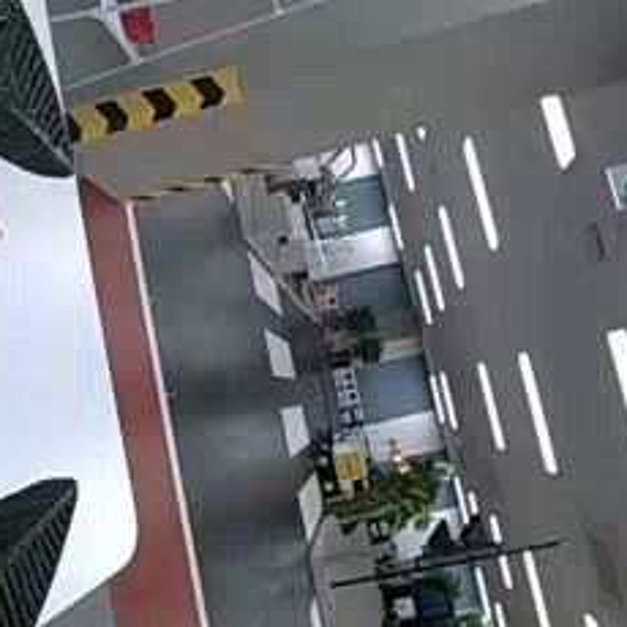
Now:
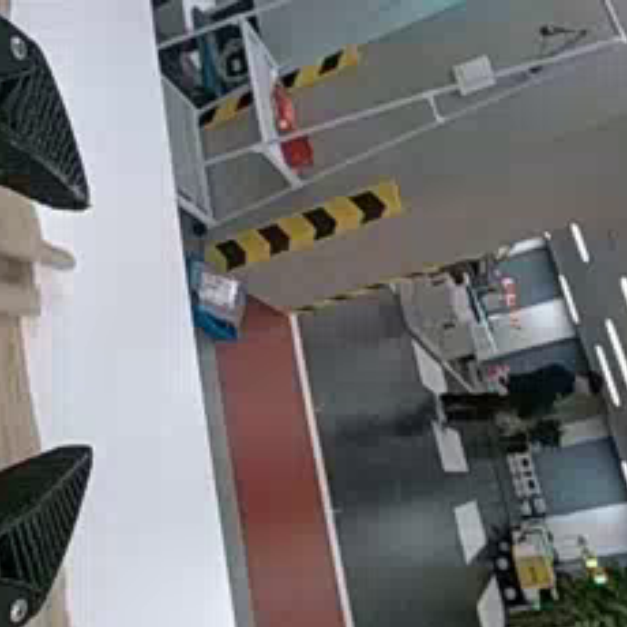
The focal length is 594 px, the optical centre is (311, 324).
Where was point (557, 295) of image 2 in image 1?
[386, 223]
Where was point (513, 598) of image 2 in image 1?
[331, 490]
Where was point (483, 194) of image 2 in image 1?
[315, 93]
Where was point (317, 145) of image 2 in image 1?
[157, 22]
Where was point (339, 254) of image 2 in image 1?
[177, 140]
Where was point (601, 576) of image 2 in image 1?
[404, 467]
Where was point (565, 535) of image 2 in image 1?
[379, 439]
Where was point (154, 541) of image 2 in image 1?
[36, 210]
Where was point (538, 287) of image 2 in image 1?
[369, 214]
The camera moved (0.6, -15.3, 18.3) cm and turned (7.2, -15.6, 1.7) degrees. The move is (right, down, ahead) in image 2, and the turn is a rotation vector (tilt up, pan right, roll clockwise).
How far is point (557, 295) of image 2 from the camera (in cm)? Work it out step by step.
In image 1: (386, 223)
Lens distortion: small
Without the rotation = (386, 223) rotated by (-7.2, 15.6, -1.7) degrees = (556, 290)
Shift in y = 290 - 295 = -5 px, too small to triangulate
Depth by eye ≈ 1415.7 cm
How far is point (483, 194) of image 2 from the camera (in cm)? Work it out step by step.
In image 1: (315, 93)
Lens distortion: small
Without the rotation = (315, 93) rotated by (-7.2, 15.6, -1.7) degrees = (472, 166)
Shift in y = 166 - 194 = -28 px
Pixels from centre = 166 - 324 = -158 px
Depth = (focal length × move down - pixels from centre × move ahead) / shift = (594 × (-15.3) - (-158) × 18.3) / (-28) = (-9088.2 - (-2891.4)) / (-28) = -6196.8 / (-28) = 221.3 cm
